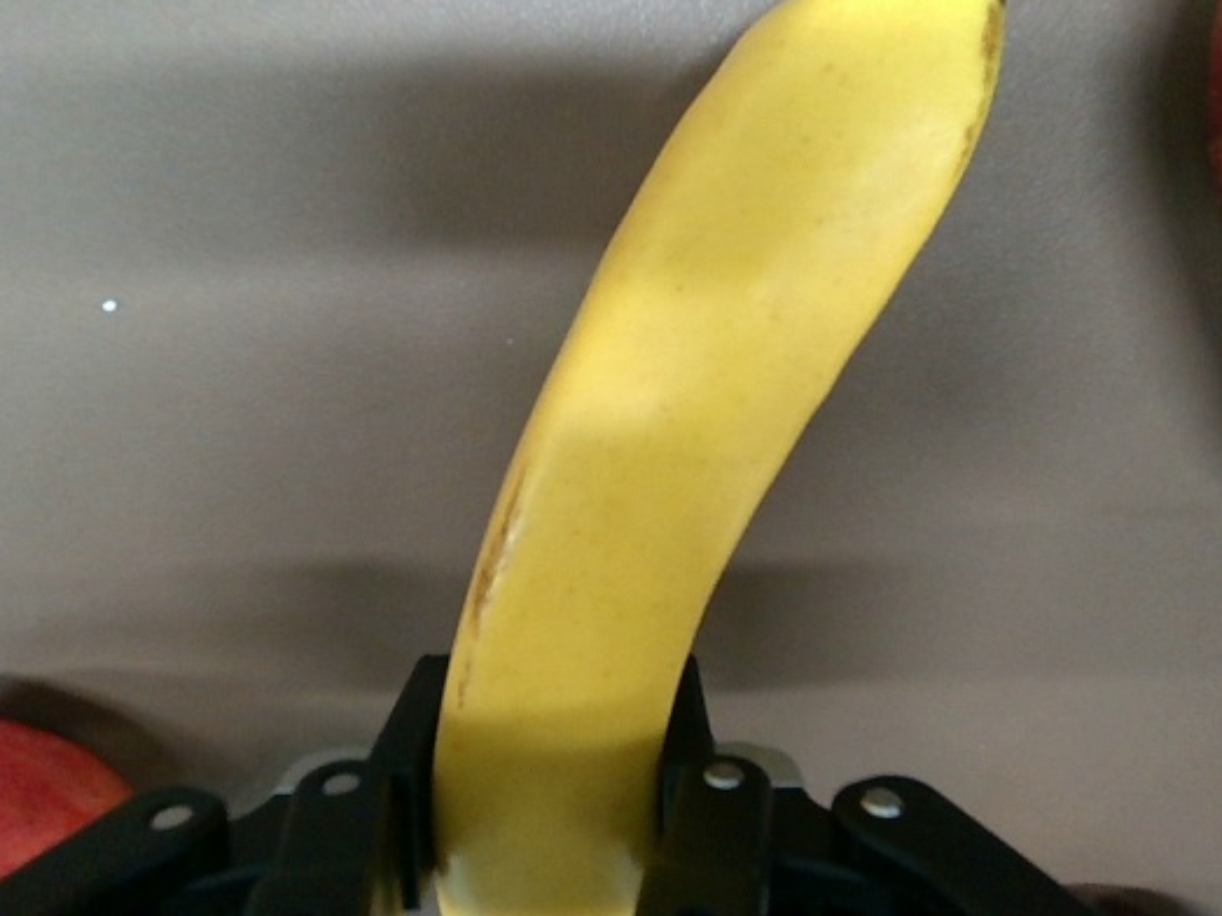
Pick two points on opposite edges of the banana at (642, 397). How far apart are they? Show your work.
True size ≈ 3.2 cm
Edge pixels: (557, 359), (781, 460)
Apparent size = √((781 − 557)² + (460 − 359)²) = 246 px
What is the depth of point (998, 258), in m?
0.147
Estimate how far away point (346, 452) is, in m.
0.159
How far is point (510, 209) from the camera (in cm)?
14.4
